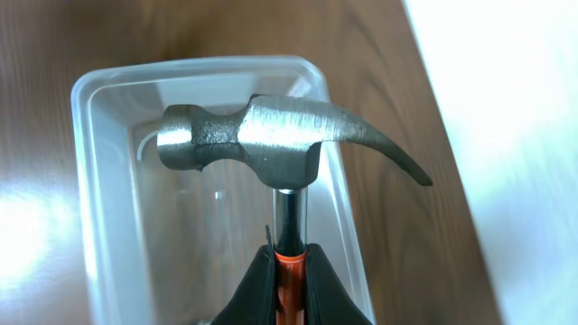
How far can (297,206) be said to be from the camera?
0.261ft

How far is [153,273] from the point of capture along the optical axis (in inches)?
11.05

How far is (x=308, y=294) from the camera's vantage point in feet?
0.228

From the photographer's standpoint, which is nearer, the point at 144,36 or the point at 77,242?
the point at 77,242

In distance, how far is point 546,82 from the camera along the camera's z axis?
0.896ft

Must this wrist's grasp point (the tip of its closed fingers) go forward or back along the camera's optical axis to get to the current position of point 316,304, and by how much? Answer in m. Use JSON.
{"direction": "back", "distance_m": 0.035}

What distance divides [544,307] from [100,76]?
494 millimetres

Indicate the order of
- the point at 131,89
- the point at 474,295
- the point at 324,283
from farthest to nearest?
the point at 474,295
the point at 131,89
the point at 324,283

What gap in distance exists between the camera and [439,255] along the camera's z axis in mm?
364

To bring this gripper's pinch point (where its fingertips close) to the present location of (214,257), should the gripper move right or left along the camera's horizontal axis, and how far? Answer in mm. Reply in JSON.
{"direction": "left", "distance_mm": 73}

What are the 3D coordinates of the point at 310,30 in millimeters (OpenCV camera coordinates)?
(30, -165, 367)

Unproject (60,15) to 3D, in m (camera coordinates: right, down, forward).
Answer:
(-0.230, -0.148, 0.296)

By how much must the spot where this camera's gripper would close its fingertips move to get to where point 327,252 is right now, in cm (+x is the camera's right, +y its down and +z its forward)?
(4.6, 6.7, 23.3)

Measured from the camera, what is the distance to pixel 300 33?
36.3cm

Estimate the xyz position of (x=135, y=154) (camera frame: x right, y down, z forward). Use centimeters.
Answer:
(-15.1, -0.7, 29.3)

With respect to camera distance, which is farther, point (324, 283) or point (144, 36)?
point (144, 36)

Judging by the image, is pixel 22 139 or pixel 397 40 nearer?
pixel 22 139

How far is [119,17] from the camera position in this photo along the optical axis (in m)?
0.311

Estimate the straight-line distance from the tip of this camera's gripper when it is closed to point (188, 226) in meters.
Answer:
0.225

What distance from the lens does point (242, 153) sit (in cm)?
7.5

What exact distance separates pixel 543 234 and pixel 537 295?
0.267 ft

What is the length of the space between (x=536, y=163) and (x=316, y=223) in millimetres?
235

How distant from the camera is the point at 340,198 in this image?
34.2 cm

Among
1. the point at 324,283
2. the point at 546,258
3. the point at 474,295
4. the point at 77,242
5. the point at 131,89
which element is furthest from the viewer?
the point at 474,295

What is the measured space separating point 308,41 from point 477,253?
35.0 centimetres

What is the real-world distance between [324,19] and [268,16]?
0.074 m

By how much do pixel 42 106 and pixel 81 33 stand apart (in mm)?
84
